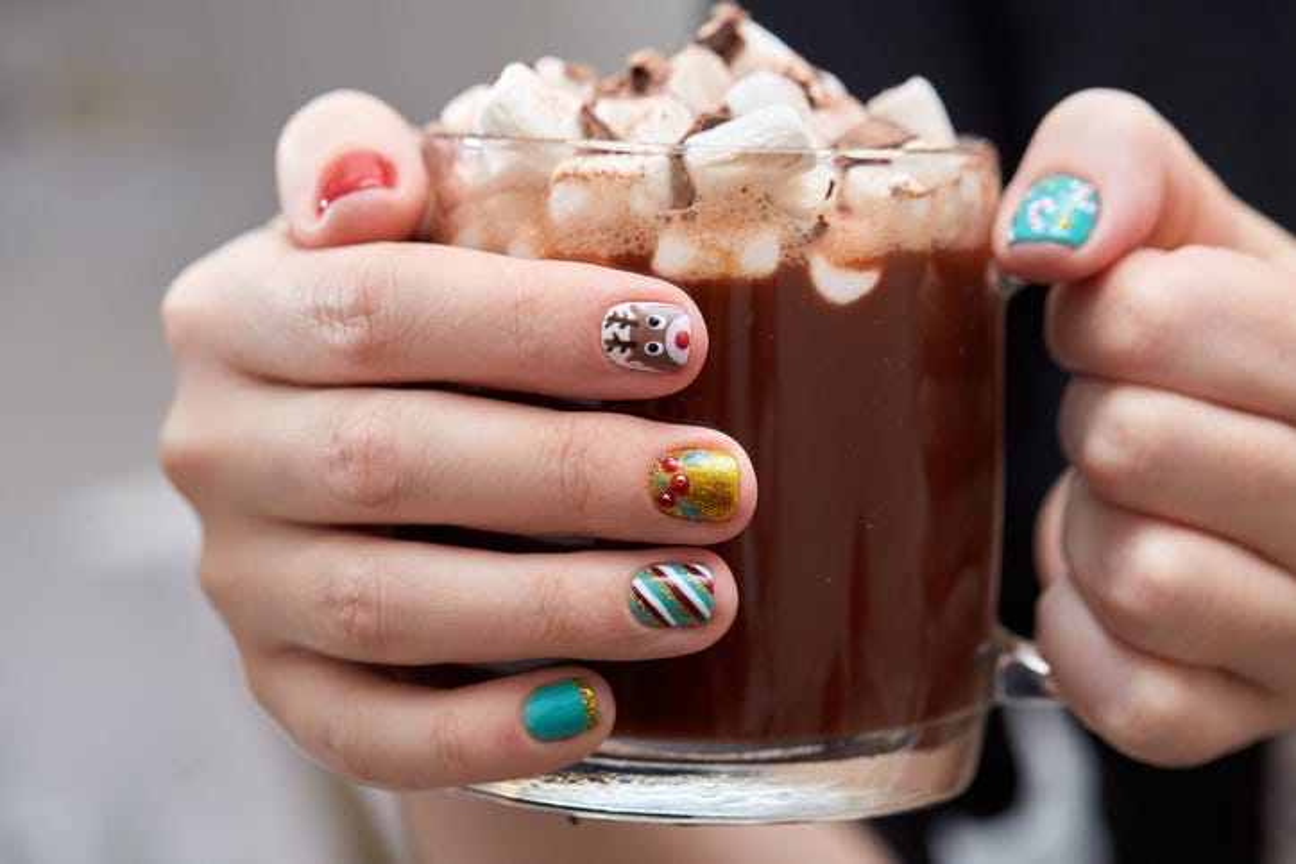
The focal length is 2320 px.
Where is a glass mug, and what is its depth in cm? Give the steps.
Pixel: (827, 458)
Edges: (741, 152), (860, 813)
Apparent size = √((860 - 741)² + (813 - 152)²) = 672 px
Real size ≈ 9.6 cm
Distance from the camera = focal length × real size / apparent size = 2320 × 9.6 / 672 = 33.1 cm
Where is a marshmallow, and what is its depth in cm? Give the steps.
Pixel: (747, 147)
Edges: (686, 167), (810, 135)
Apparent size = √((810 - 686)² + (167 - 135)²) = 128 px
Real size ≈ 1.7 cm
Distance from the camera = focal length × real size / apparent size = 2320 × 1.7 / 128 = 30.8 cm
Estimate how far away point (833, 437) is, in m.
0.331
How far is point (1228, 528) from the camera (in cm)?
34.7
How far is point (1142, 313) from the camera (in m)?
0.337
